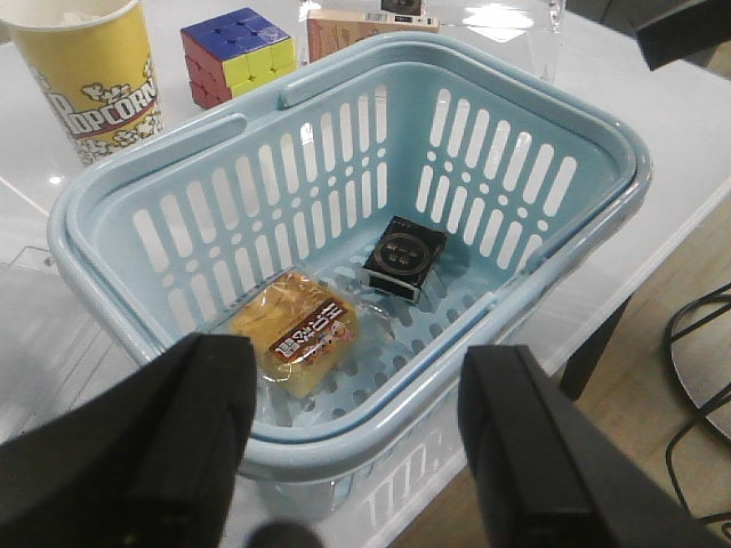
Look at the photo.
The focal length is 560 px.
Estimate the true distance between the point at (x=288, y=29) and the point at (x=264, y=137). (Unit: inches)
About 19.1 in.
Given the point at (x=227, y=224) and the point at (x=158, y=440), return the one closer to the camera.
It's the point at (x=158, y=440).
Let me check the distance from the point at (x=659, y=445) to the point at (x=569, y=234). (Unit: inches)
They're about 44.0 in apart.
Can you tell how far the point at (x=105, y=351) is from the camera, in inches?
18.0 in or so.
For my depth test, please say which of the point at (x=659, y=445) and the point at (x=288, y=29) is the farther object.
My answer is the point at (x=659, y=445).
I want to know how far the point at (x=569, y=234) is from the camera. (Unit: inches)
Maybe 11.7 in.
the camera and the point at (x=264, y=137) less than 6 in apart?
nope
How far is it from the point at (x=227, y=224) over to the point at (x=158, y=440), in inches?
roughly 13.0 in
